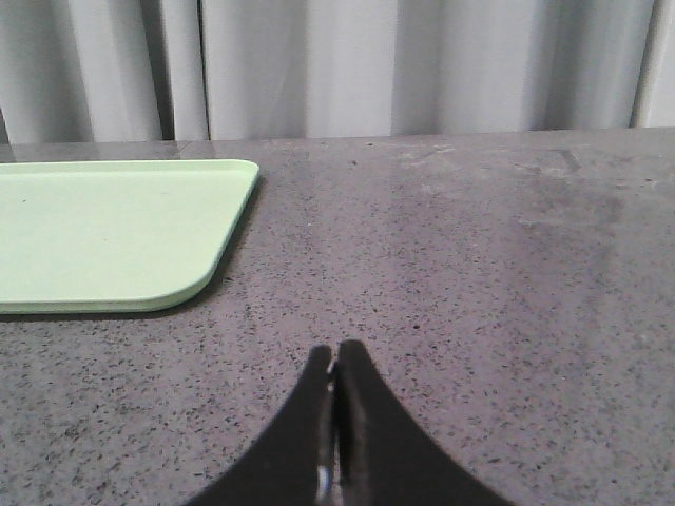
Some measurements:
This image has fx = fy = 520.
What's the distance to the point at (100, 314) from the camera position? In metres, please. Along the camera's viewing axis, the point at (100, 314) is 0.297 meters out.
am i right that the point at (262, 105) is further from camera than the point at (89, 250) yes
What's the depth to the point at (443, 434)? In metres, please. The point at (443, 434) appears at a camera distance of 0.210 meters.
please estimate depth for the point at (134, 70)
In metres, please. The point at (134, 70) sits 0.628 meters from the camera.
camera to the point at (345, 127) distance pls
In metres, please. The distance between the lens and the point at (345, 127) is 0.661 meters.
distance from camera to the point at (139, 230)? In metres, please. The camera is separated from the point at (139, 230) by 0.398 meters.
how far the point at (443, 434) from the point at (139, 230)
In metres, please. Measured in 3D, the distance from the point at (443, 434) to the point at (139, 230) is 0.282 meters.
